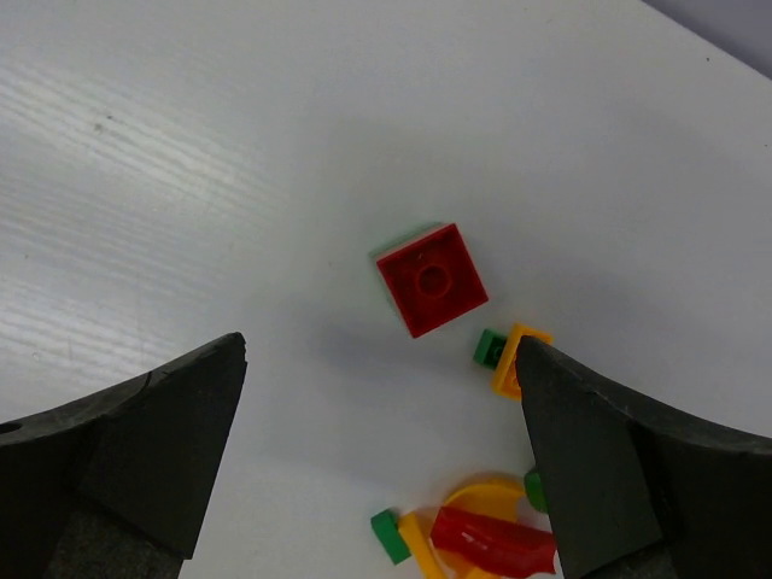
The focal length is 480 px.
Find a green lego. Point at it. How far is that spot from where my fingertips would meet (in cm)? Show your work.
Where the fingertips would meet: at (378, 345), depth ≈ 14.9 cm
Green lego: at (491, 343), depth ≈ 21.6 cm
Forward = object depth − fingertip depth = 21.6 − 14.9 = 6.7 cm
Right of the fingertips ≈ 4.9 cm
Down from the fingertips ≈ 0.7 cm
Distance = √(forward² + right² + down²) = √(6.7² + 4.9² + 0.7²) = 8.3 cm
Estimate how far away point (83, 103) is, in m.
0.179
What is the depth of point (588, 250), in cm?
22.1
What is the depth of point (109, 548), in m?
0.082
